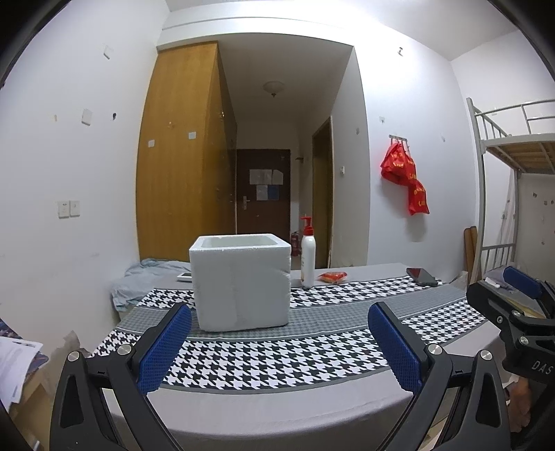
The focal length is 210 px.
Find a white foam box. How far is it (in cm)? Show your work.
Location: (241, 274)
Endpoints: (192, 284), (290, 280)
Size in pixels = sqrt((290 - 192)^2 + (284 - 280)^2) = 98 px
Physical size ≈ 17.5 cm
Depth = focal length * physical size / size in pixels = 210 * 17.5 / 98 = 37.5 cm
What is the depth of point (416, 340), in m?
0.07
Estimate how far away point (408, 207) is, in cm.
155.4
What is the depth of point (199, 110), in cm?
136.0
